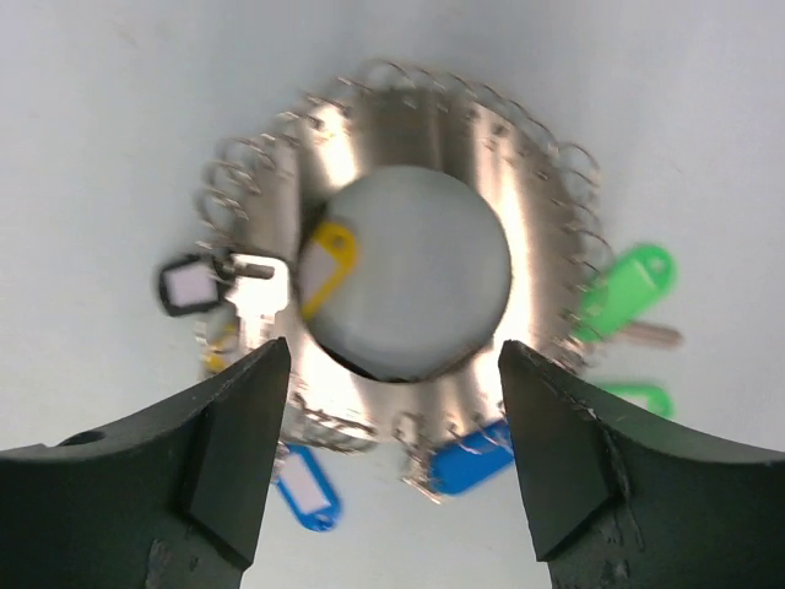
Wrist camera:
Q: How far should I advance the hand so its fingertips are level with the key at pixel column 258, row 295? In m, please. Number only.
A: 0.047
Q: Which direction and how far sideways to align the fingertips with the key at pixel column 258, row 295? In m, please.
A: 0.058 left
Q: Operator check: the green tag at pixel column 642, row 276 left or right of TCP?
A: right
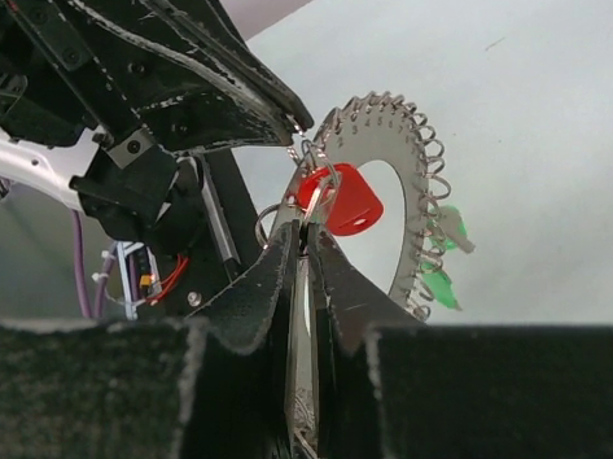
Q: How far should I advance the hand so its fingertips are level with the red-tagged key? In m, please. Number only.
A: 0.026
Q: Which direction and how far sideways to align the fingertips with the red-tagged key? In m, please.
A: 0.020 right
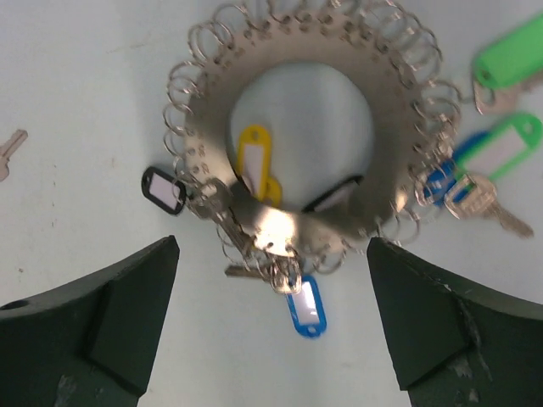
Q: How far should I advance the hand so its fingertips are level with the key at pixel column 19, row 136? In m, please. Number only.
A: 0.115
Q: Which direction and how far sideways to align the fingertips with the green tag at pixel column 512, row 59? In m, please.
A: 0.126 right
